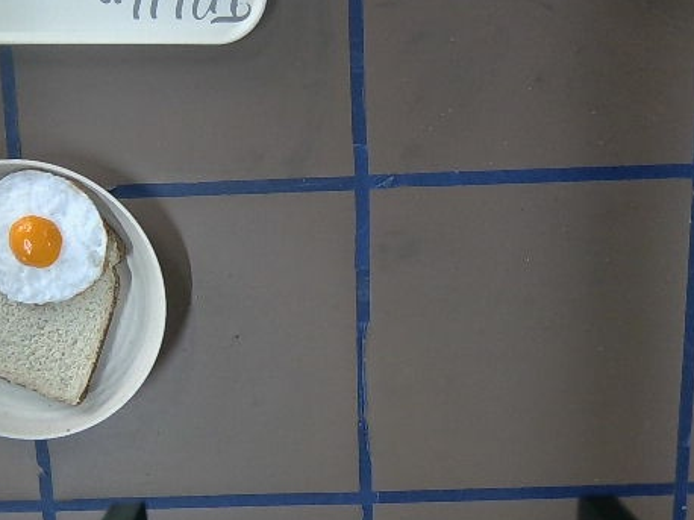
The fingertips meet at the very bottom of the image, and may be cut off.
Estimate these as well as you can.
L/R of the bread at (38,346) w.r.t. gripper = left
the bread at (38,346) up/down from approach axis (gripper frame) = down 4.3 cm
